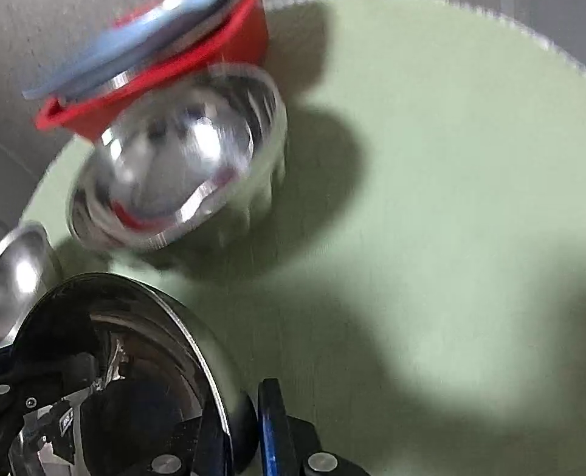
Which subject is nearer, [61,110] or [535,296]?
[535,296]

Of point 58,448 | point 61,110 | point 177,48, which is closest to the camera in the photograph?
point 58,448

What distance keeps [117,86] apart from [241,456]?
25.1 centimetres

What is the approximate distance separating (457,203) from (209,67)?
0.583 ft

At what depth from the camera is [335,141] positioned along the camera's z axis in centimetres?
24.5

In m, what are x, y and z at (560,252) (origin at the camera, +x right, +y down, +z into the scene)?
(0.136, 0.001, 0.155)

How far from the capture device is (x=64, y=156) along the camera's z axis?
1.282ft

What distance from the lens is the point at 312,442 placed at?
8.4cm

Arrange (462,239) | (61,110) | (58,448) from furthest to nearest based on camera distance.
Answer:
1. (61,110)
2. (462,239)
3. (58,448)

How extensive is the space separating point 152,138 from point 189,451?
20.7 centimetres

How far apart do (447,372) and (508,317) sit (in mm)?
39

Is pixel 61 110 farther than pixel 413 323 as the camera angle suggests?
Yes

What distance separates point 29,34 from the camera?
814 millimetres

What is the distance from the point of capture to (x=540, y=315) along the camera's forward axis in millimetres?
143

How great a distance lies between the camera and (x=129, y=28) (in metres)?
0.332

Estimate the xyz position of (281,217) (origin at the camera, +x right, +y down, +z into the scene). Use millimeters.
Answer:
(-6, -12, 221)

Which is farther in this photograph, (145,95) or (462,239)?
(145,95)

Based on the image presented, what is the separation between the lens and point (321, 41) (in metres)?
0.330

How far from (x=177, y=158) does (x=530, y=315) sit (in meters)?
0.218

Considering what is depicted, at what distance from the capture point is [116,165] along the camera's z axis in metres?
0.226

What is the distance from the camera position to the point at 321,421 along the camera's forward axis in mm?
149

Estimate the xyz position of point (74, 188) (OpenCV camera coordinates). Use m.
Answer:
(-0.138, -0.036, 0.210)

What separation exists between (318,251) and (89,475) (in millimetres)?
164
